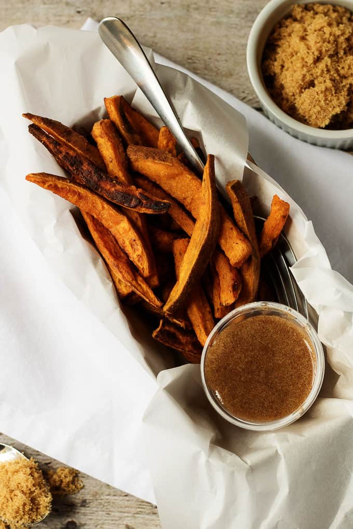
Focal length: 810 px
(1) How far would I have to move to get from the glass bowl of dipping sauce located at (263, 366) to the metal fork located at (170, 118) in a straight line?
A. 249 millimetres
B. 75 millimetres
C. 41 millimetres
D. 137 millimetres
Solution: D.
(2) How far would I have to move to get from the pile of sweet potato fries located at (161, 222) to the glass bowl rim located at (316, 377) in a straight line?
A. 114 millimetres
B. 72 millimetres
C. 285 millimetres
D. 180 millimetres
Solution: A.
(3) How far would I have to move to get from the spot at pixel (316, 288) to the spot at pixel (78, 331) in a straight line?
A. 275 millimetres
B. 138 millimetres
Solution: B.
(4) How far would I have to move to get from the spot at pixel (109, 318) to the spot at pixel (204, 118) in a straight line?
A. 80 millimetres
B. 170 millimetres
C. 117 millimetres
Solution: C.
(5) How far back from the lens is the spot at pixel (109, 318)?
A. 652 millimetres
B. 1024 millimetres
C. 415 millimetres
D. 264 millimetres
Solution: C.
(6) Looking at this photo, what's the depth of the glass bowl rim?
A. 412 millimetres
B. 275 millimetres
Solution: A.
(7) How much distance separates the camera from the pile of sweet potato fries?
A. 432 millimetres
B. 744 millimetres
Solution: A.
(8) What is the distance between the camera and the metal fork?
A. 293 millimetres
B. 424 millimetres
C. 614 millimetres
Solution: B.
